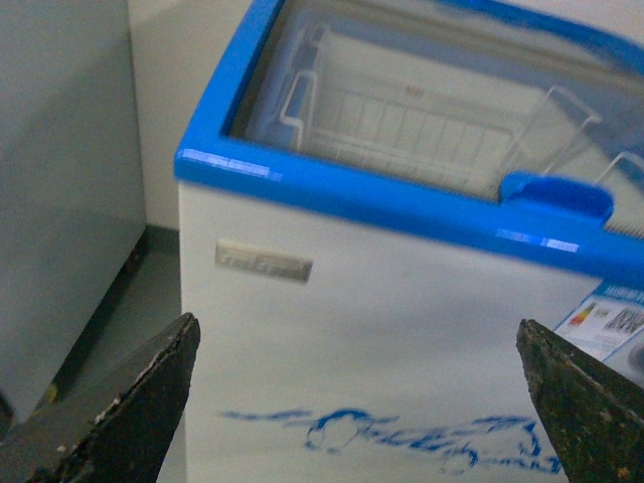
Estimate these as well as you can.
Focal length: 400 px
Checking the spot at pixel (543,213) against the spot at pixel (592,432), the farther from the camera turns out to be the spot at pixel (543,213).
From the viewpoint of this photo, the spot at pixel (373,275) is 0.30m away.
The spot at pixel (331,181) is at a depth of 0.25m.
The spot at pixel (388,374) is more remote from the camera than the spot at pixel (348,285) by 0.07m.
The distance between the camera and the spot at pixel (493,262) comes out to 0.28m.
The distance from the spot at pixel (373,275) to the spot at pixel (348,285) is 0.02m.
